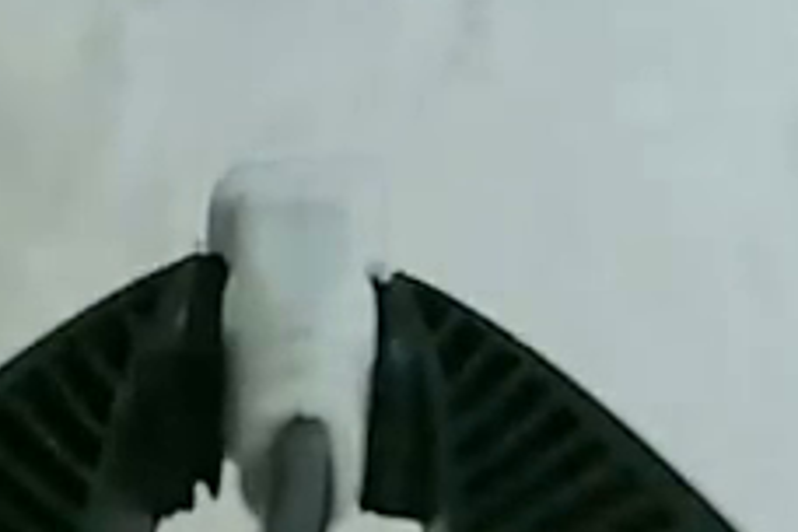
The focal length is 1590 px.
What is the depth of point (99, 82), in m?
0.25
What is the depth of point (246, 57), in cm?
25.3
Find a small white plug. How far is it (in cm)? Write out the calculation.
Position in the image: (295, 351)
Edge pixels: (224, 344), (377, 330)
Apparent size = sqrt((377 - 224)^2 + (344 - 330)^2) = 154 px
True size: about 1.2 cm
Depth = focal length * true size / apparent size = 1590 * 1.2 / 154 = 12.4 cm
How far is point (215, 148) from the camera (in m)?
0.25
